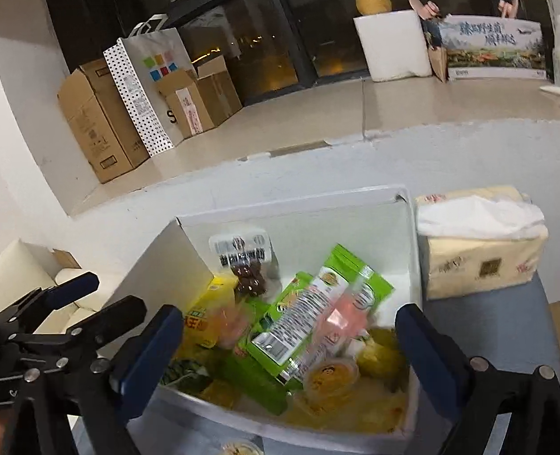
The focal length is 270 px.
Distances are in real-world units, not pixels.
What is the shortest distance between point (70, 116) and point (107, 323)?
922mm

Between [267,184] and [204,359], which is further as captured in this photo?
[267,184]

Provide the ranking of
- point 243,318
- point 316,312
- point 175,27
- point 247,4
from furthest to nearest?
point 175,27
point 247,4
point 243,318
point 316,312

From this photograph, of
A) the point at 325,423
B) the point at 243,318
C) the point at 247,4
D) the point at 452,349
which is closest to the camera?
the point at 452,349

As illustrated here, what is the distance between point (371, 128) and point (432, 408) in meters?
0.343

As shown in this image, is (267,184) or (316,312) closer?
(316,312)

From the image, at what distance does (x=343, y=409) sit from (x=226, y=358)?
0.126m

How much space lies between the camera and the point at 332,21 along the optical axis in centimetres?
66.1

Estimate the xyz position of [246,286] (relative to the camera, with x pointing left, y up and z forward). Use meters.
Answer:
(0.040, -0.070, 0.317)

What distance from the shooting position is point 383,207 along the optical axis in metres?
0.243

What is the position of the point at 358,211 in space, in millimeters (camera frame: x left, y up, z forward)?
(-75, 16, 255)

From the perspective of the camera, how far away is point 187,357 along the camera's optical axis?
0.272 m

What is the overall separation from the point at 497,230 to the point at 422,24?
0.586 m

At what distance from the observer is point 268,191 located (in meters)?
0.435

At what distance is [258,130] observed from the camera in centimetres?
52.9

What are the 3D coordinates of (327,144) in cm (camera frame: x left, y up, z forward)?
(-6.5, 11.5, 36.2)

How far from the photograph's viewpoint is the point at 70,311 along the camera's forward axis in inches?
38.39

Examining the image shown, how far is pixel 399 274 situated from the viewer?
0.283 m

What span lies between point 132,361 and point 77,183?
38.03 inches

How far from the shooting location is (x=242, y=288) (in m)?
0.317

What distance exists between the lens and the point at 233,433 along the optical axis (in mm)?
205

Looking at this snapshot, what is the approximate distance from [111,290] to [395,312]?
0.811m

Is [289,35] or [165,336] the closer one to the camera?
[165,336]
